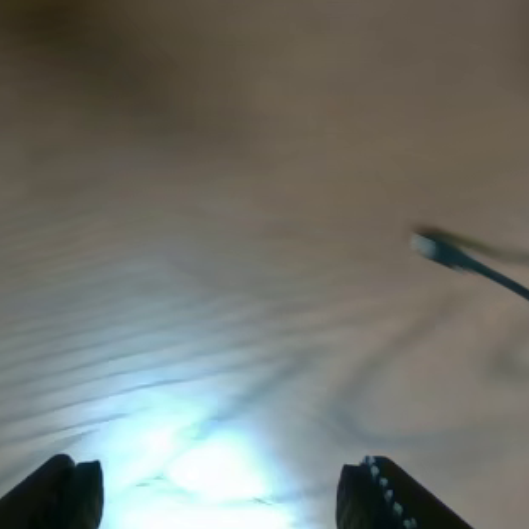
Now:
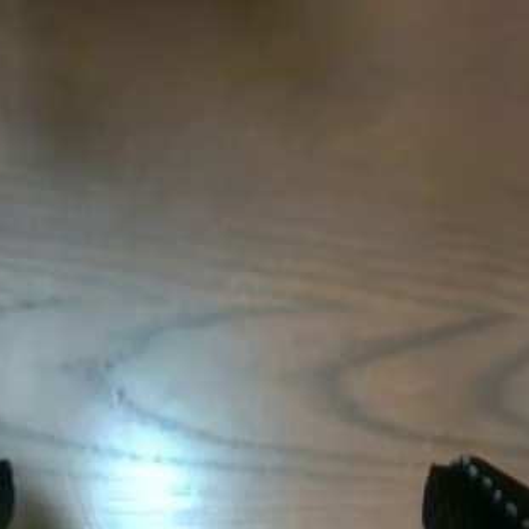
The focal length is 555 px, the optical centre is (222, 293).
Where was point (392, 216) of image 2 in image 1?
[146, 308]
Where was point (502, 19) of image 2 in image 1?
[165, 82]
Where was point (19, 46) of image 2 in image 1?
out of view
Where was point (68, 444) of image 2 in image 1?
out of view
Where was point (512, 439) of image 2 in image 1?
[395, 459]
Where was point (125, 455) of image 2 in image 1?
out of view
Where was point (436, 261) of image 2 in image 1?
[215, 329]
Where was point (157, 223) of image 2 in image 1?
out of view
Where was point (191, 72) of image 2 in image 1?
out of view
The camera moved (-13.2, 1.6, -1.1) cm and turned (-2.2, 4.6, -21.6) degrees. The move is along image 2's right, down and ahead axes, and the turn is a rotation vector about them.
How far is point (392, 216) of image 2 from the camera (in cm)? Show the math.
Match in image 1: (146, 308)
Lens distortion: small
Without the rotation = (146, 308) rotated by (2.2, -4.6, 21.6) degrees = (105, 249)
Disparity in x = 105 - 392 = -287 px
Pixels from centre = 105 - 222 = -117 px
Depth = (focal length * move right - pixels from centre * move ahead) / disparity = (555 * (-13.2) - (-117) * (-1.1)) / (-287) = (-7326 - 128.7) / (-287) = -7454.7 / (-287) = 26.0 cm
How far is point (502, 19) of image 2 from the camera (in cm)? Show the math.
Match in image 1: (165, 82)
Lens distortion: small
Without the rotation = (165, 82) rotated by (2.2, -4.6, 21.6) degrees = (207, 42)
Disparity in x = 207 - 502 = -295 px
Pixels from centre = 207 - 222 = -15 px
Depth = (focal length * move right - pixels from centre * move ahead) / disparity = (555 * (-13.2) - (-15) * (-1.1)) / (-295) = (-7326 - 16.5) / (-295) = -7342.5 / (-295) = 24.9 cm
